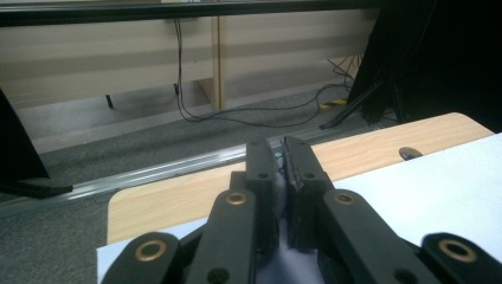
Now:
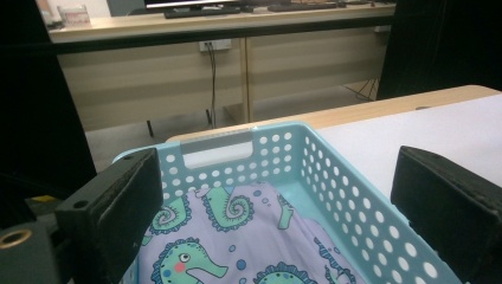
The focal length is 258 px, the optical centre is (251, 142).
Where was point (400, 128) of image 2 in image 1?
[383, 194]
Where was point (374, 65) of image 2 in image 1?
[356, 41]
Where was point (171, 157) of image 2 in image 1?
out of view
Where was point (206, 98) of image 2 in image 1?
[172, 73]
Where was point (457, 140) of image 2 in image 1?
[440, 217]
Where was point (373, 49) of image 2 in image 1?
[357, 23]
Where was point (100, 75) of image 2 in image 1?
[36, 42]
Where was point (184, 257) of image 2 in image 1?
out of view
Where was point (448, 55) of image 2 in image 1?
[432, 45]
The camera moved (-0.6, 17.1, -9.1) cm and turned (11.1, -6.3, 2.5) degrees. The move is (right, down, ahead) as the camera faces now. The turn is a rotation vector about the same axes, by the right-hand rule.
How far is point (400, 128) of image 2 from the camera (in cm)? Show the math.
Same point in image 1: (383, 194)
Lens distortion: small
Corrected for the turn = (383, 194) rotated by (-11.1, 6.3, -2.5) degrees = (435, 247)
Disparity in y = 247 - 128 = 119 px
Pixels from centre = 247 - 142 = 105 px
Depth = (focal length * move down - pixels from centre * move ahead) / disparity = (258 * 17.1 - 105 * (-9.1)) / 119 = (4411.8 - (-955.5)) / 119 = 5367.3 / 119 = 45.1 cm
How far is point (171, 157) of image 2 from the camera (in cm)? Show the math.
Same point in image 1: out of view, so can't triangulate
Estimated depth: about 27.4 cm
